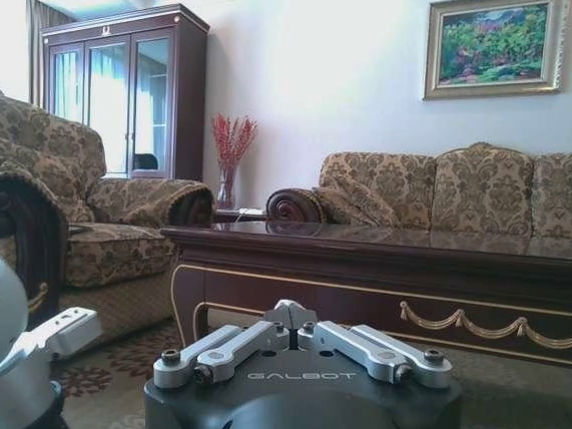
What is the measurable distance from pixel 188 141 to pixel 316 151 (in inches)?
40.88

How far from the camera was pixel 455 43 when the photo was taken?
105.52 inches

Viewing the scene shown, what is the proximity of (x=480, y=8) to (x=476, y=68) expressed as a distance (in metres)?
0.380

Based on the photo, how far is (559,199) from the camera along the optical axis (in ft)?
7.200

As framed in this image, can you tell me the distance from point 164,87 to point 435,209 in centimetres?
220.9

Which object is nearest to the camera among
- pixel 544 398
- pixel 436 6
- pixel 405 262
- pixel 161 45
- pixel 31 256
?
pixel 405 262

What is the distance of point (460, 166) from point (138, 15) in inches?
104.72

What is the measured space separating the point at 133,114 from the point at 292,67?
52.55 inches

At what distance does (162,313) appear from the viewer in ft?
5.458

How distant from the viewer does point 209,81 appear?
132.57 inches

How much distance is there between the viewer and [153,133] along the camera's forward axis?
10.388 ft

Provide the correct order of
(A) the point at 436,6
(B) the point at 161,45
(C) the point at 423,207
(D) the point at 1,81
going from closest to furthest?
(C) the point at 423,207
(A) the point at 436,6
(B) the point at 161,45
(D) the point at 1,81

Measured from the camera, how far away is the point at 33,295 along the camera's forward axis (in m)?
1.062

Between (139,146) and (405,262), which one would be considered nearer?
(405,262)

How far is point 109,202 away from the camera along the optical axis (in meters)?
1.860

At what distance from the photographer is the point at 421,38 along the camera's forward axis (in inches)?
108.80

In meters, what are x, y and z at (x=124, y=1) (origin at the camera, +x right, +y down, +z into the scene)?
(-1.399, -1.848, 3.368)

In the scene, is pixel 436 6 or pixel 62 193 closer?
pixel 62 193

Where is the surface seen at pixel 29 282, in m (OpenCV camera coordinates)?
(-0.722, 0.190, 1.060)

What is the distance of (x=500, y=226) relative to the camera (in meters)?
2.266

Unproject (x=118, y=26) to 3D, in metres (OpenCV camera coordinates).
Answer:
(-1.370, -1.539, 3.175)

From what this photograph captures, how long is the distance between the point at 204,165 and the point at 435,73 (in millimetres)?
1920
